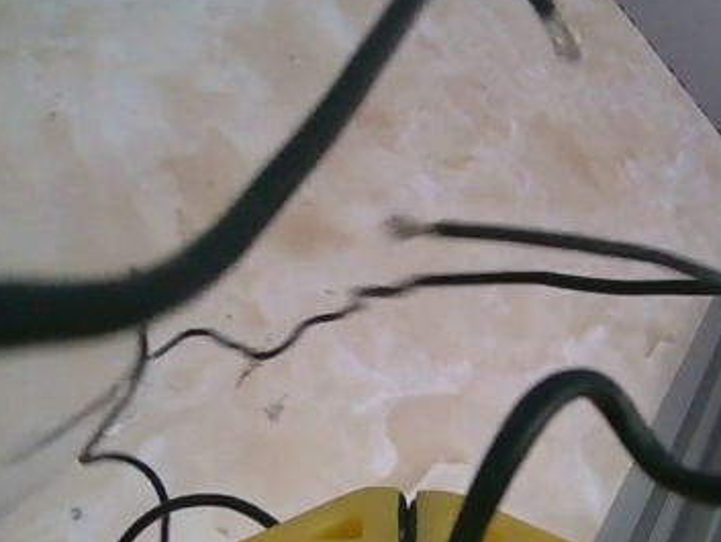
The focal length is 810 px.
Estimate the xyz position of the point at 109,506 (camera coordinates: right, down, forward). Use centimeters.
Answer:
(-6.2, 5.8, 20.3)

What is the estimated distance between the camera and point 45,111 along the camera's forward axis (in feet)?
0.790

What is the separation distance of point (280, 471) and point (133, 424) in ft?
0.145

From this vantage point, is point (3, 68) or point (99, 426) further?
point (3, 68)

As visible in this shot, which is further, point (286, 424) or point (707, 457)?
point (707, 457)

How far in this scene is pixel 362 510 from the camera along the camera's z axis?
0.085m

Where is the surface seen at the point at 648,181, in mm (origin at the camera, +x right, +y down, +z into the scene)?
(156, -49, 426)

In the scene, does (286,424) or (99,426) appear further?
(286,424)

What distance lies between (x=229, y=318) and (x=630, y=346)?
0.192 m

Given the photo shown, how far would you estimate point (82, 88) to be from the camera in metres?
0.252

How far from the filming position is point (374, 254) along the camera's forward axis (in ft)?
0.952

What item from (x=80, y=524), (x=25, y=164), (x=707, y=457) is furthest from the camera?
(x=707, y=457)

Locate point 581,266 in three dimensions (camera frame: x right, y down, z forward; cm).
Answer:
(9.9, -0.2, 35.8)

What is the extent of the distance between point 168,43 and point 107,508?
15.7cm

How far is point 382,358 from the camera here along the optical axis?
0.271 meters

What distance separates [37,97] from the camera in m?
0.242

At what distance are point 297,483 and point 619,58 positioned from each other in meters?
0.353

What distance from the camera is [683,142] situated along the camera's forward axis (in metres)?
0.472

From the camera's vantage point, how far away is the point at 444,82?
14.19 inches

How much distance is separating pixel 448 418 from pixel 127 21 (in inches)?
6.83

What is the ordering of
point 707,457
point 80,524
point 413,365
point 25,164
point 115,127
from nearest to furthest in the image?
point 80,524 → point 25,164 → point 115,127 → point 413,365 → point 707,457

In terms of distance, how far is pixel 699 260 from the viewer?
421 mm

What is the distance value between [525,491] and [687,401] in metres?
0.122
